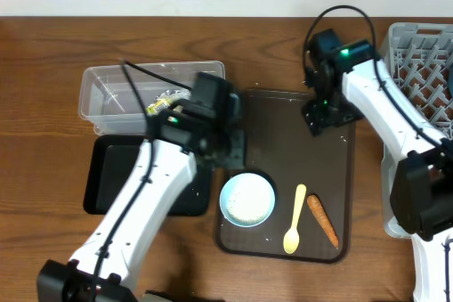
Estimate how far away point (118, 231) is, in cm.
43.8
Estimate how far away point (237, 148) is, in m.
0.697
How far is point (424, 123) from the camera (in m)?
0.544
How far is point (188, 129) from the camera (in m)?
0.523
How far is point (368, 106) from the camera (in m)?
0.598
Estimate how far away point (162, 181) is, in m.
0.479
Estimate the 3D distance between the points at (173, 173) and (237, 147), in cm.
21.8
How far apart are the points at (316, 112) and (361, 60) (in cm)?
19.5
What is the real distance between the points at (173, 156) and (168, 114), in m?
0.069
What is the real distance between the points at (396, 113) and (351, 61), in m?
0.119
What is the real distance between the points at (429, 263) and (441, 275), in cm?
3.7
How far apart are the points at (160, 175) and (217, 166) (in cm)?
22.9
